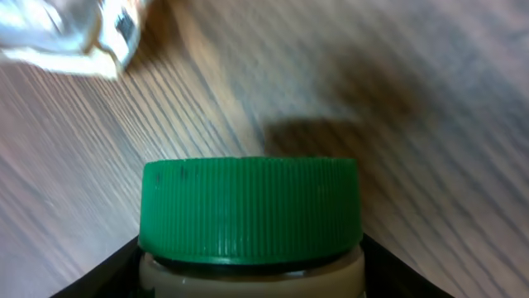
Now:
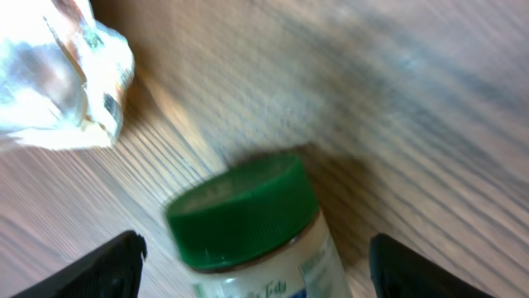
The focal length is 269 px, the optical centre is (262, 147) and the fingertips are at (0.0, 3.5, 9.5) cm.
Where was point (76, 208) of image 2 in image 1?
[67, 147]
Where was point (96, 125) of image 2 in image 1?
[106, 54]
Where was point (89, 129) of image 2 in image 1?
[97, 58]
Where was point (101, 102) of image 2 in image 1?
[115, 21]
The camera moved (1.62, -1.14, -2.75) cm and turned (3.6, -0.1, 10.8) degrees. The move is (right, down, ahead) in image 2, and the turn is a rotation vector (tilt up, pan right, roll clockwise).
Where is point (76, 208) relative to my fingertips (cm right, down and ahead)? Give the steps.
Same point in image 1: (67, 147)
Lens distortion: small
With the camera's turn undone = (67, 147) rotated by (-3.6, 0.1, -10.8) degrees = (72, 201)
Shift in y = 201 - 208 = -7 px, too small to triangulate
Depth: about 19.8 cm
Right of the camera = (x - centre x) * depth / focal length = (76 - 262) * 19.8 / 269 = -13.7 cm
Down from the camera = (y - centre y) * depth / focal length = (208 - 147) * 19.8 / 269 = 4.5 cm
From the fingertips = (right, down, depth) - fingertips = (-13.7, 4.5, 19.8) - (0.0, 3.5, 9.5) = (-13.7, 1.0, 10.3) cm
Would closing now pinch that exact spot? no
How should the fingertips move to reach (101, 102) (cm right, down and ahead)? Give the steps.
Same point in image 1: (115, 21)
Lens distortion: small
With the camera's turn undone = (115, 21) rotated by (-3.6, 0.1, -10.8) degrees = (100, 70)
Shift in y = 70 - 102 = -32 px
Pixels from centre = 70 - 147 = -77 px
Depth = (focal length * move down - pixels from centre * move ahead) / shift = (269 * (-1.14) - (-77) * (-2.75)) / (-32) = (-306.66 - 211.75) / (-32) = -518.41 / (-32) = 16.2 cm
Right of the camera = (x - centre x) * depth / focal length = (101 - 262) * 16.2 / 269 = -9.7 cm
Down from the camera = (y - centre y) * depth / focal length = (102 - 147) * 16.2 / 269 = -2.7 cm
From the fingertips = (right, down, depth) - fingertips = (-9.7, -2.7, 16.2) - (0.0, 3.5, 9.5) = (-9.7, -6.2, 6.7) cm
Would closing now pinch that exact spot? no
